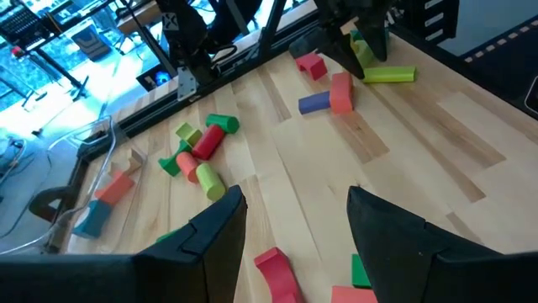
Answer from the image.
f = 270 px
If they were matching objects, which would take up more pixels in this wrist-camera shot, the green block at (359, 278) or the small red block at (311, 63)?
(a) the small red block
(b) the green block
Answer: b
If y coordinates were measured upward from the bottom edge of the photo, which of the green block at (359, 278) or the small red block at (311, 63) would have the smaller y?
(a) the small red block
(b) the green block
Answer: b
